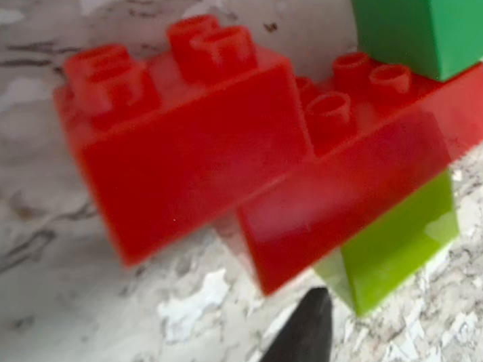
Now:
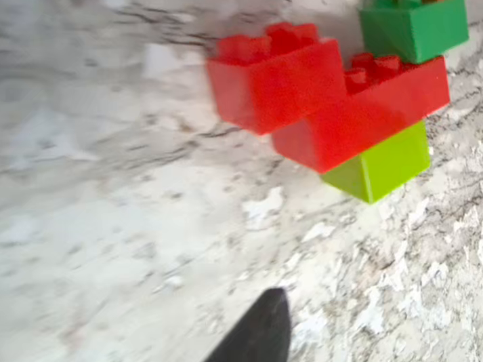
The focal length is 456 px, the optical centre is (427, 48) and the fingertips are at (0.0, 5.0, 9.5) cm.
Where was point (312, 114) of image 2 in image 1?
[249, 201]
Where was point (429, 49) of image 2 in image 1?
[462, 56]
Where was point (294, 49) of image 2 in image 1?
[207, 85]
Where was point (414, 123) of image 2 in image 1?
[435, 174]
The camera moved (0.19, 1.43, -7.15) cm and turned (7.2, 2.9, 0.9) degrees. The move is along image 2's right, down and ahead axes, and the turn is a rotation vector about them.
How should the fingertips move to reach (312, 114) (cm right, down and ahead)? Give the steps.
Same point in image 1: (249, 201)
Lens distortion: small
Without the rotation = (249, 201) rotated by (-7.2, -2.9, -0.9) degrees = (214, 275)
Parallax in y = 275 - 114 = 161 px
Pixels from centre = 275 - 48 = 227 px
Depth = (focal length × move down - pixels from centre × move ahead) / parallax = (456 × 1.43 - 227 × (-7.15)) / 161 = (652.08 - (-1623.05)) / 161 = 2275.13 / 161 = 14.1 cm
Right of the camera ≈ -3.5 cm
Down from the camera ≈ 1.9 cm
Offset = (right, down, depth) - fingertips = (-3.5, 1.9, 14.1) - (0.0, 5.0, 9.5) = (-3.5, -3.1, 4.6) cm
Would the fingertips close on that exact spot? no
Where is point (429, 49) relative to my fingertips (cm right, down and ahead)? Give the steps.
Same point in image 1: (462, 56)
Lens distortion: small
Without the rotation = (462, 56) rotated by (-7.2, -2.9, -0.9) degrees = (440, 113)
Parallax in y = 113 - 49 = 64 px
Pixels from centre = 113 - 48 = 65 px
Depth = (focal length × move down - pixels from centre × move ahead) / parallax = (456 × 1.43 - 65 × (-7.15)) / 64 = (652.08 - (-464.75)) / 64 = 1116.83 / 64 = 17.5 cm
Right of the camera = (x - centre x) × depth / focal length = (429 - 427) × 17.5 / 456 = 0.1 cm
Down from the camera = (y - centre y) × depth / focal length = (49 - 48) × 17.5 / 456 = 0.0 cm
Offset = (right, down, depth) - fingertips = (0.1, 0.0, 17.5) - (0.0, 5.0, 9.5) = (0.1, -5.0, 8.0) cm
Would the fingertips close on that exact spot? no
